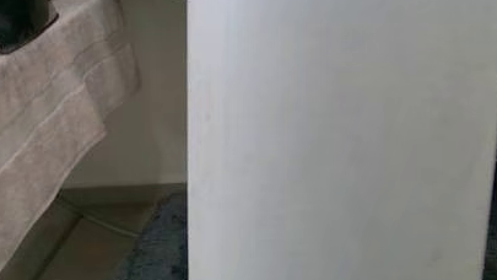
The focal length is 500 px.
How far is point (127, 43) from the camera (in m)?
0.97
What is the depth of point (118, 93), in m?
0.93
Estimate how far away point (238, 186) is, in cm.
5.6
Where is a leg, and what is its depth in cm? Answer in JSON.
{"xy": [346, 162], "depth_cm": 5.4}
